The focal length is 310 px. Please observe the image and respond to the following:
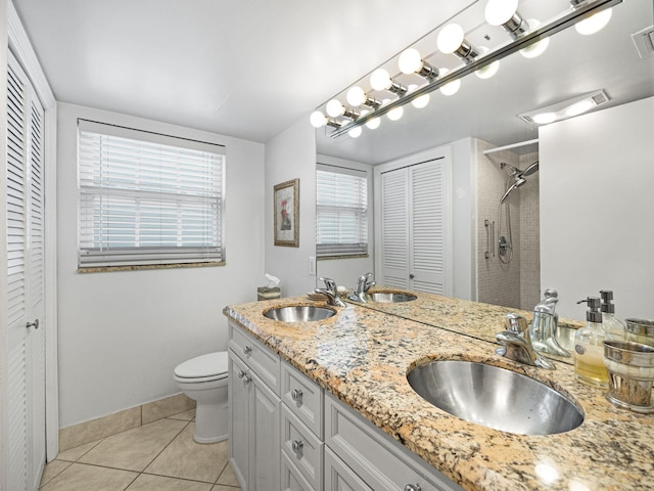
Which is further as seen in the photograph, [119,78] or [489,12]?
[119,78]

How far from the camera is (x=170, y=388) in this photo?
2.40m

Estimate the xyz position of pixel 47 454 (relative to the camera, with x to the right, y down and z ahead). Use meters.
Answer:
(-1.72, 1.29, 1.88)

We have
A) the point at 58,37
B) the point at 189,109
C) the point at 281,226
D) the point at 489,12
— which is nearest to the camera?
the point at 489,12

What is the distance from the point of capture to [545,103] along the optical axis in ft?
3.35

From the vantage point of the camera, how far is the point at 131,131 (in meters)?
2.27

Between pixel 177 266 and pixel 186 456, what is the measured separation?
1313mm

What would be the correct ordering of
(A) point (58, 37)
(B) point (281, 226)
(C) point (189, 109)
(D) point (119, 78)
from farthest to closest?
(B) point (281, 226)
(C) point (189, 109)
(D) point (119, 78)
(A) point (58, 37)

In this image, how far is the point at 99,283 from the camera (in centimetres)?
215

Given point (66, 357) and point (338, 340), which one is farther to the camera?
point (66, 357)

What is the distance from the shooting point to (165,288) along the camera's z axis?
2.40m

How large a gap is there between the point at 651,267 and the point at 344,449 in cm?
96

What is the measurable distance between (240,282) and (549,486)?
254cm

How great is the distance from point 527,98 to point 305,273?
166 centimetres

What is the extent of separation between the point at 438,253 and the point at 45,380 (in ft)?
7.95

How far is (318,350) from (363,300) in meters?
0.75

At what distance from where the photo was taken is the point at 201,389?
1.97 m

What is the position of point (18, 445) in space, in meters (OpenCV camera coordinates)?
(-1.36, 0.88, 1.34)

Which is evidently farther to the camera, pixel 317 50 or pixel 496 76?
pixel 317 50

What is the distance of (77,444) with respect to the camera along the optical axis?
80.2 inches

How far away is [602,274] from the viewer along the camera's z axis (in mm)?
914

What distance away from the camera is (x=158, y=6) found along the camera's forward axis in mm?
1220

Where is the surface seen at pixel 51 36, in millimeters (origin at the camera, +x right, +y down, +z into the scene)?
(-1254, -951, 1389)
